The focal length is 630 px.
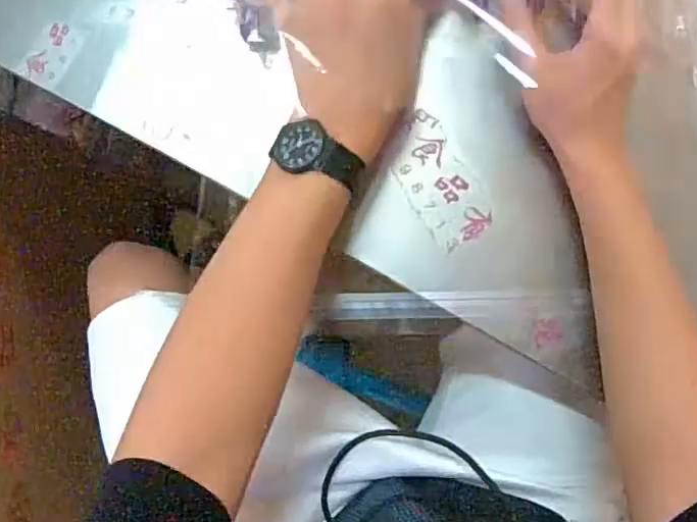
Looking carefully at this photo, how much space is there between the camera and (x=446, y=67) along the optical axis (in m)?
0.42

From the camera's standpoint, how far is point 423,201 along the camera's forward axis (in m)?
0.42

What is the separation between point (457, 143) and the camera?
0.42 metres

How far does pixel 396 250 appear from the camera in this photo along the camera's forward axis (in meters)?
0.42

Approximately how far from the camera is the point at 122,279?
0.56 metres

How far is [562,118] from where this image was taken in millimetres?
372

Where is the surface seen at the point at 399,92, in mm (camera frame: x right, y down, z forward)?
(32, -109, 396)

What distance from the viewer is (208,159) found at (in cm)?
42.6

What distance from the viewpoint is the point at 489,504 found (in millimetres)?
449

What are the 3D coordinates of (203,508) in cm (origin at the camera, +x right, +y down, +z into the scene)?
(-7.7, 12.7, 30.1)

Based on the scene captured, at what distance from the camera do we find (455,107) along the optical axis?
0.42 meters

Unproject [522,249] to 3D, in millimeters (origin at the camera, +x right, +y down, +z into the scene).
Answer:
(116, -9, 410)
